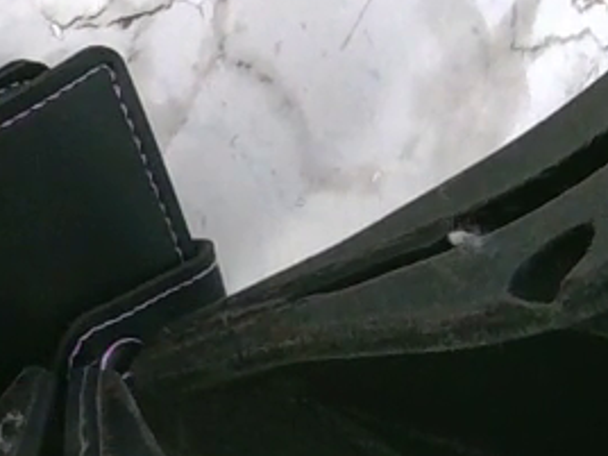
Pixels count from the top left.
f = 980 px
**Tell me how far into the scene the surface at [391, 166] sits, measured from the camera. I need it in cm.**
23.1cm

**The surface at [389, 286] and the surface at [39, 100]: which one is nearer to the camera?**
The surface at [389, 286]

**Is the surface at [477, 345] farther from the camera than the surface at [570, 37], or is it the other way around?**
The surface at [570, 37]

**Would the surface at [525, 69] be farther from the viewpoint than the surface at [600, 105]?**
Yes

